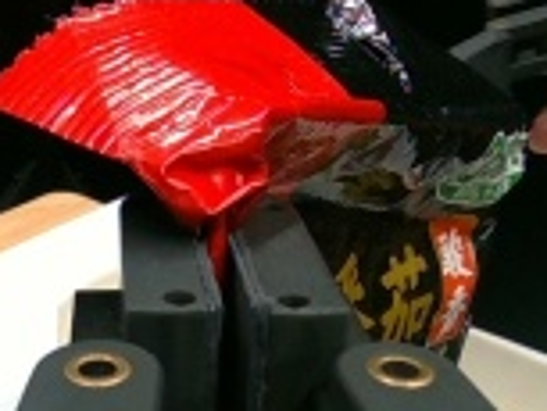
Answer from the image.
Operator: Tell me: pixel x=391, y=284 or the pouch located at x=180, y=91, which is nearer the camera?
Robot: The pouch located at x=180, y=91.
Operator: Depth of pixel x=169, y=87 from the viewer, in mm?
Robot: About 109 millimetres.
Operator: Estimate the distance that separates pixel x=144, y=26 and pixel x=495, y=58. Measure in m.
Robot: About 0.175 metres.
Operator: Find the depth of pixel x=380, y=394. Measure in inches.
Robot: About 2.9 inches.
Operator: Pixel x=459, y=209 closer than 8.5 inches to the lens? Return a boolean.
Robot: True
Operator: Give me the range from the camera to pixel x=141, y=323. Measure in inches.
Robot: About 3.2 inches.
